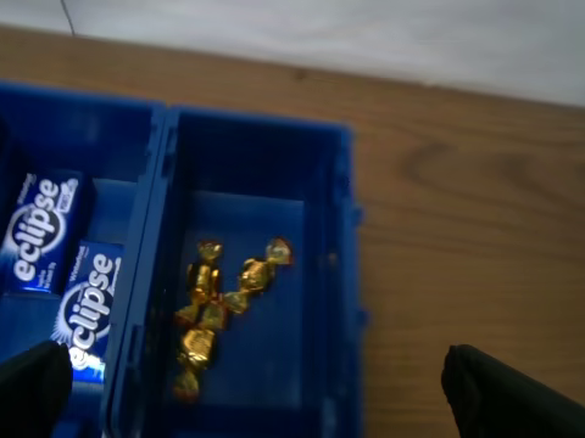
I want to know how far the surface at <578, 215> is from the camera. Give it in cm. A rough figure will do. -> roughly 34 centimeters
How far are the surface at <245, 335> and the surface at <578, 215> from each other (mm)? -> roughly 291 millimeters
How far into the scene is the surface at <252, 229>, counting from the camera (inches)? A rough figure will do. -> roughly 11 inches
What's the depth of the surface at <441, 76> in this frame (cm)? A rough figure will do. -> roughly 35 centimeters
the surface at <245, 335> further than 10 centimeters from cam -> yes
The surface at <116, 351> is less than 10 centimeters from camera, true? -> no
